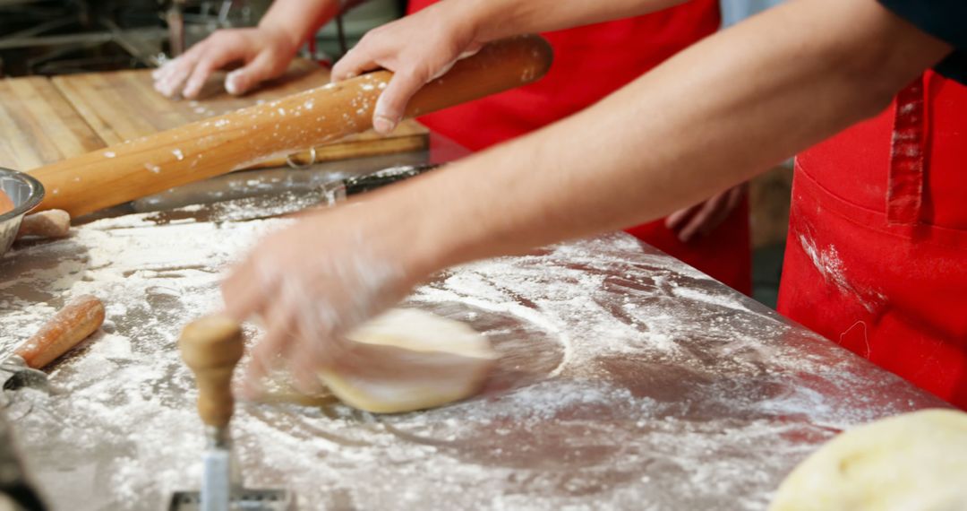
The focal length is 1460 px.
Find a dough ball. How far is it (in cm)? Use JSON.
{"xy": [415, 363], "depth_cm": 116.1}
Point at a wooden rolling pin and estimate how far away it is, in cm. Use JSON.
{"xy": [274, 129], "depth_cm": 148.3}
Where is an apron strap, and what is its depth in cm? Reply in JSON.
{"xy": [908, 155], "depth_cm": 132.2}
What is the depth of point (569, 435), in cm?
109.1
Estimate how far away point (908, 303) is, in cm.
133.7
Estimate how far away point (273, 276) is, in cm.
102.7
